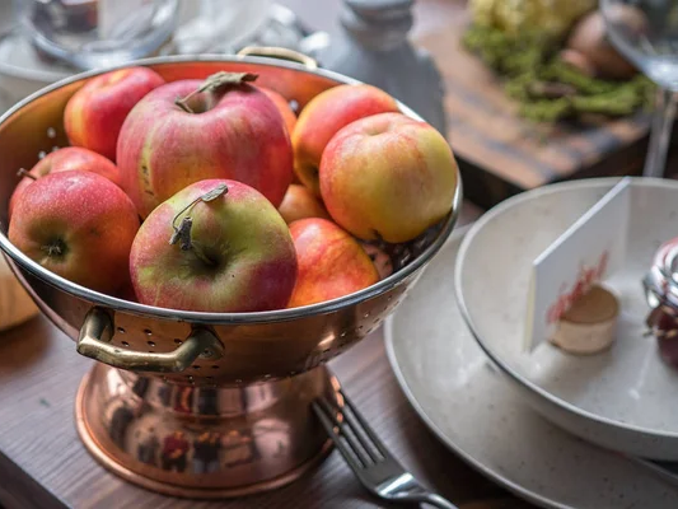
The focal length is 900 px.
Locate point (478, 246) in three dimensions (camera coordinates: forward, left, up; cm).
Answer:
(59, -9, 1)

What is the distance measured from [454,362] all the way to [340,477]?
0.11 metres

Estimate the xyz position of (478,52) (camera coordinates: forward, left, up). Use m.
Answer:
(0.88, -0.14, 0.20)

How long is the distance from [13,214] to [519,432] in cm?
28

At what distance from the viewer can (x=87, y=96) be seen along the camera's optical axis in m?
0.47

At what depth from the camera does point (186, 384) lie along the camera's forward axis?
0.41 metres

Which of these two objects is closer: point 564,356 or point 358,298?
point 358,298

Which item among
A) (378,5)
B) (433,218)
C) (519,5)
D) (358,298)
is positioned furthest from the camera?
(519,5)

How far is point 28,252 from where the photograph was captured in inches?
15.6

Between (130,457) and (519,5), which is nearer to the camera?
(130,457)

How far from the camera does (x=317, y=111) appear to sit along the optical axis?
467 millimetres

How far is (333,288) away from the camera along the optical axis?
0.41 metres

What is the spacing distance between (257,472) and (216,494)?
23 millimetres

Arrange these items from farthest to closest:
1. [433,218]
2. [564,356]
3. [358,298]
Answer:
[564,356] → [433,218] → [358,298]

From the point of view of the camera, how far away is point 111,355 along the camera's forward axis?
1.09ft

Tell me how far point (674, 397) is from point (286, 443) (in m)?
0.23

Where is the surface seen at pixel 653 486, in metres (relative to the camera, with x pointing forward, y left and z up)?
(0.46, -0.16, -0.12)

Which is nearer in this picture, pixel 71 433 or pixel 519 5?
pixel 71 433

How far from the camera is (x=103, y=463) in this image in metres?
0.46

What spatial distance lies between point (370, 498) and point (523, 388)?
0.09m

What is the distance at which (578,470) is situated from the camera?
47 cm

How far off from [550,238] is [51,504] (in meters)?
0.36

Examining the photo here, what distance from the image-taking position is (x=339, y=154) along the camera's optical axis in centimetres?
43
